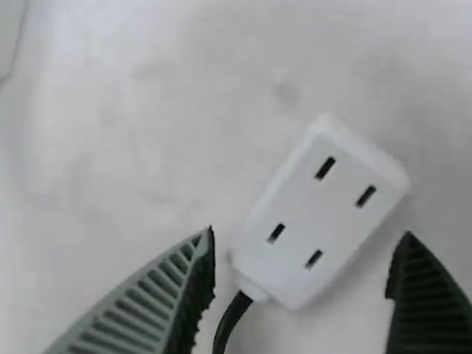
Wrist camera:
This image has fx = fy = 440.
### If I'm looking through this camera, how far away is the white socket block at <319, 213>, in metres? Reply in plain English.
Relative to the camera, the white socket block at <319, 213> sits at a depth of 0.133 metres.

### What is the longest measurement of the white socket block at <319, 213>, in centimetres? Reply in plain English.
The estimate for the length of the white socket block at <319, 213> is 6.3 centimetres.

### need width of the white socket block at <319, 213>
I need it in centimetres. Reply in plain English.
Measured across, the white socket block at <319, 213> comes to 3.3 centimetres.

